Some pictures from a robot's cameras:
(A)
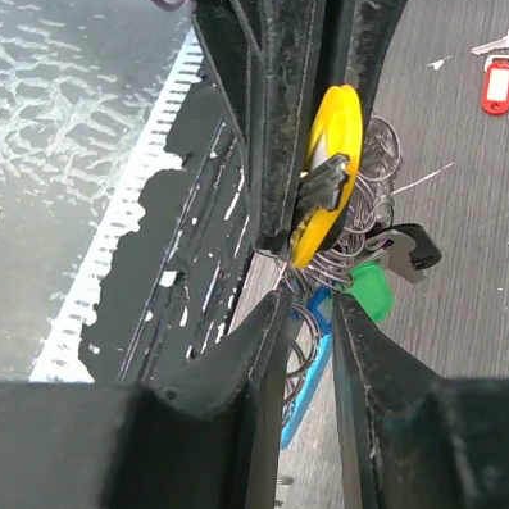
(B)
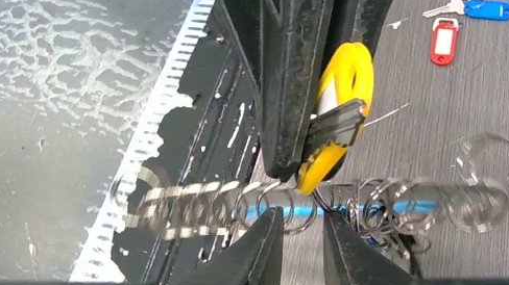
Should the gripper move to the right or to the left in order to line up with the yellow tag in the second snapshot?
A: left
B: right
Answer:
B
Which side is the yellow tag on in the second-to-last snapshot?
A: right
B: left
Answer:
A
